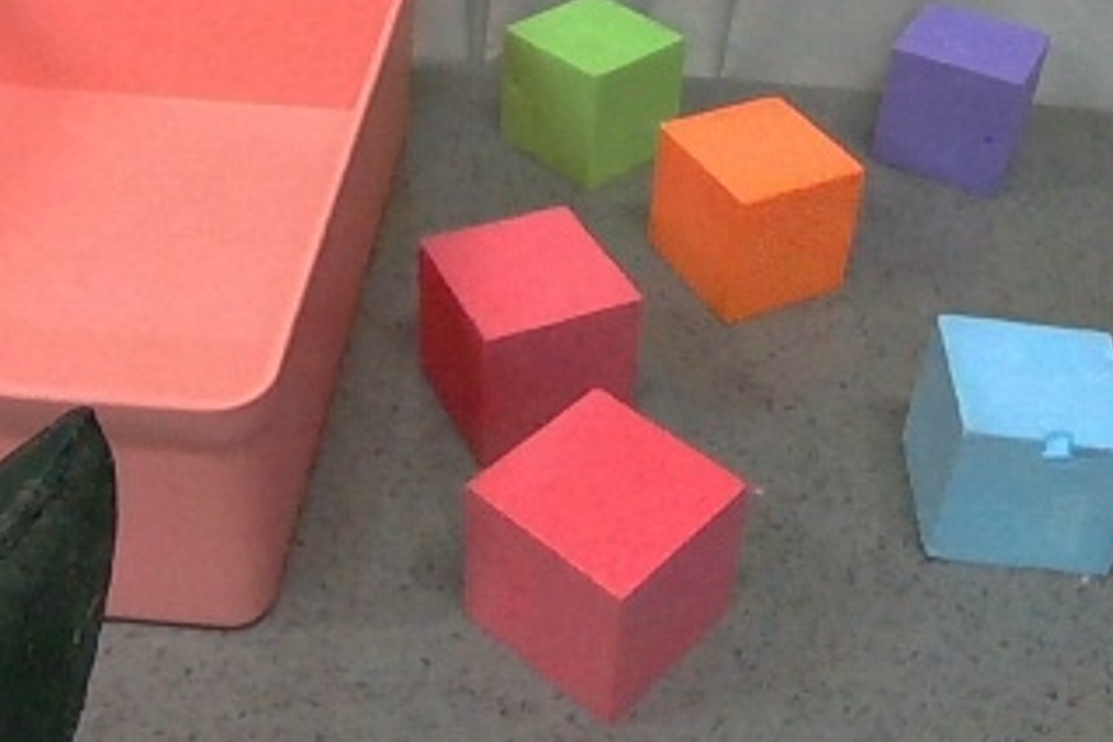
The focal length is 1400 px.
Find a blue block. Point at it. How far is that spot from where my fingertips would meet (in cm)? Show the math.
Where the fingertips would meet: at (699, 463), depth ≈ 10.2 cm
Blue block: at (1030, 449), depth ≈ 43.2 cm
Ahead = object depth - fingertip depth = 43.2 - 10.2 = 33.0 cm
Right of the fingertips ≈ 13.6 cm
Down from the fingertips ≈ 5.6 cm
Total distance = √(ahead² + right² + down²) = √(33.0² + 13.6² + 5.6²) = 36.1 cm
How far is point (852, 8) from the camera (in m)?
0.709
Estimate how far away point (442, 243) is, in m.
0.496
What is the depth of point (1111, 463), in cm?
43.2
